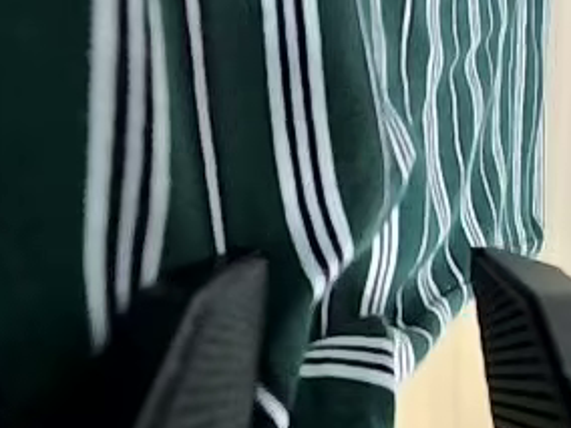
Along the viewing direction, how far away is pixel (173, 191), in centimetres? Approximately 9 centimetres
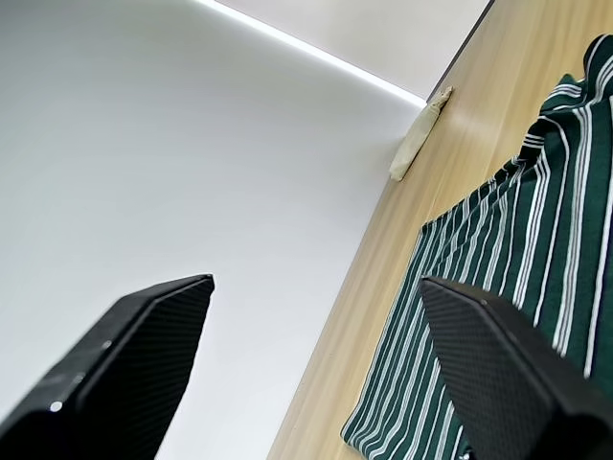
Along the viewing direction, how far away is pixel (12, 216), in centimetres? Approximately 62 centimetres
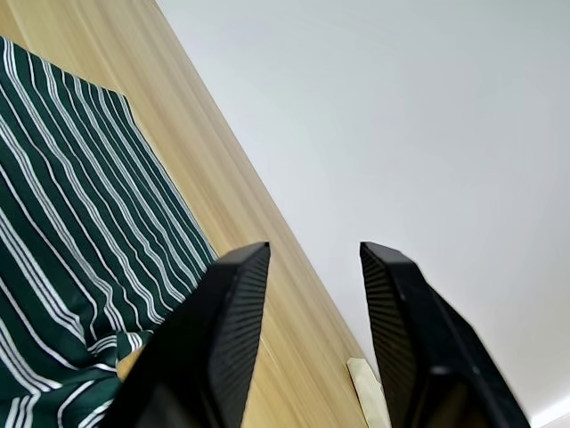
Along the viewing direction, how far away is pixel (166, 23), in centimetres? Approximately 64 centimetres
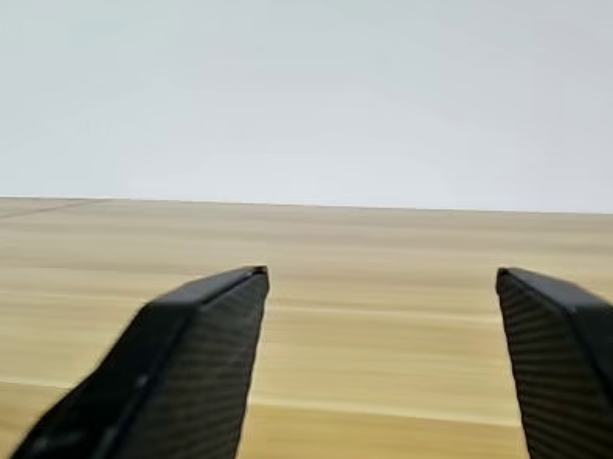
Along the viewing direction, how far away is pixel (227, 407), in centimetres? Approximately 9 centimetres
